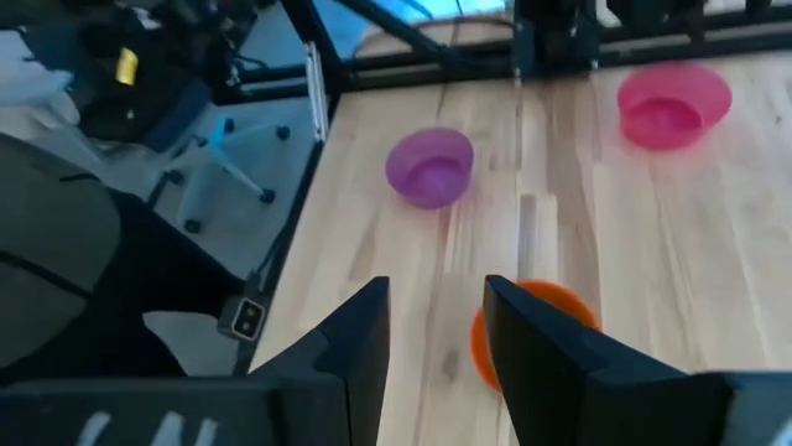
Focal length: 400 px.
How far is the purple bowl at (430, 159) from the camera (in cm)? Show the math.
Actual span ≈ 11.8 cm
Edge pixels: (386, 168), (470, 168)
Apparent span = 470 - 386 = 84 px
Distance from the camera = focal length · actual span / apparent span = 400 · 11.8 / 84 = 56.2 cm
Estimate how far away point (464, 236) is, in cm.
51.3
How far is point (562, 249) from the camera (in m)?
0.469
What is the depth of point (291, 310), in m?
0.525
